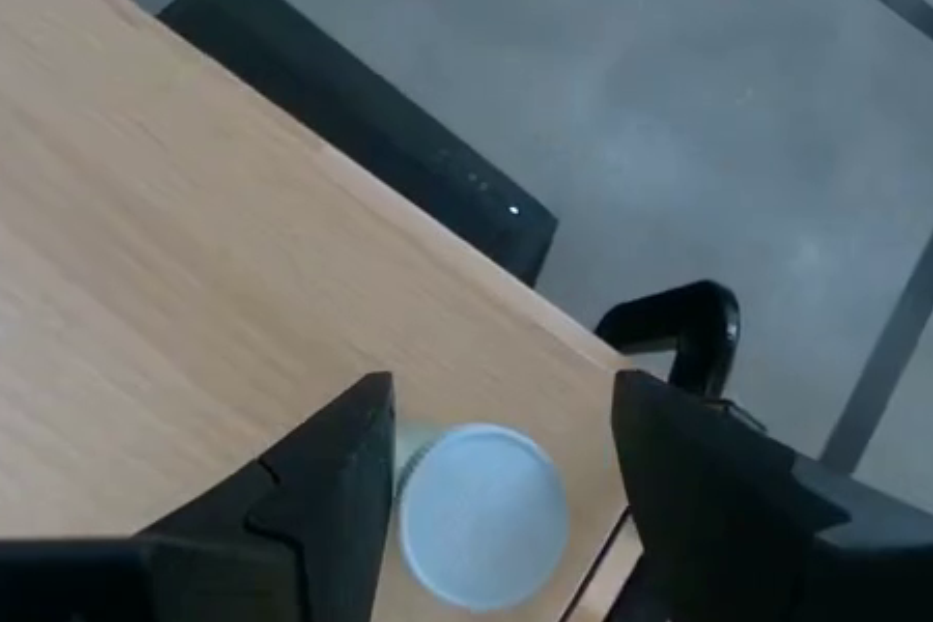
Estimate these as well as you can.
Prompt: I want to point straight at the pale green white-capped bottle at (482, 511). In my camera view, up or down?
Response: Down

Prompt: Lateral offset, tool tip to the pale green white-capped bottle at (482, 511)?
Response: Left by 6 millimetres

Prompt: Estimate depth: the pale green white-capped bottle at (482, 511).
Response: 98 millimetres

